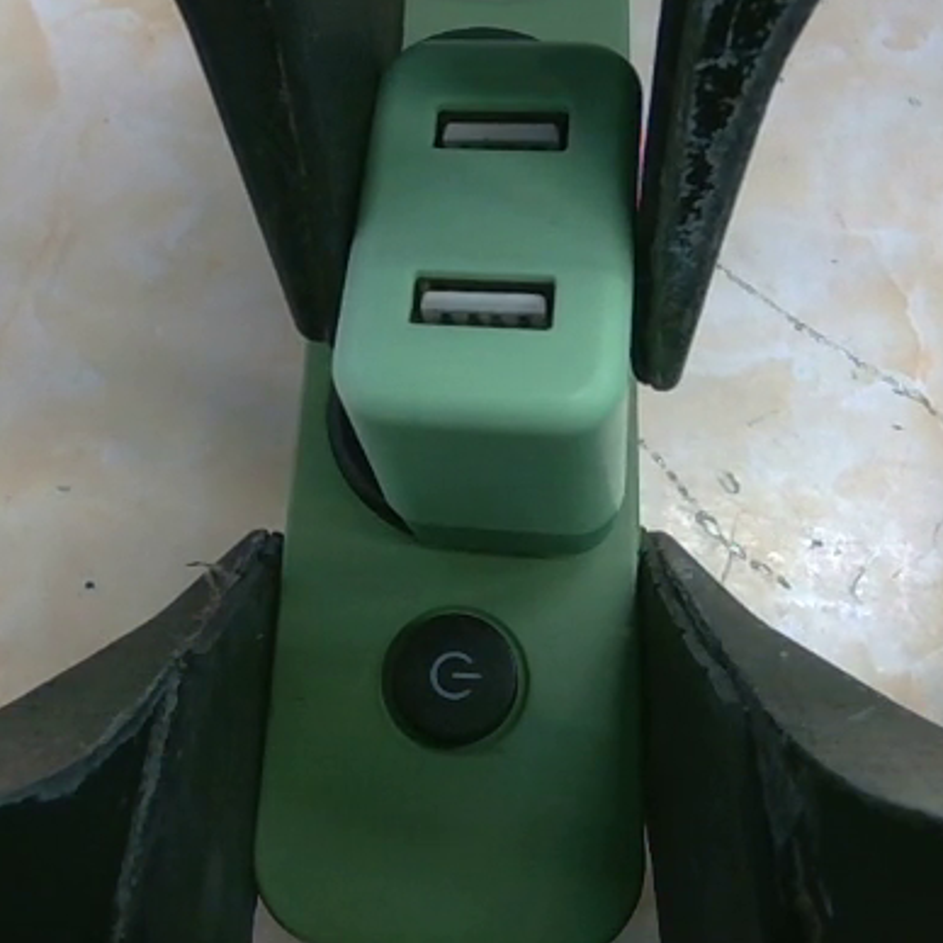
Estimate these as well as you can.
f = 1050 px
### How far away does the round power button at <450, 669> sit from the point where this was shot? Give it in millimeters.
122 mm from the camera.

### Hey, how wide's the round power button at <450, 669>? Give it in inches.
Probably around 0.6 in.

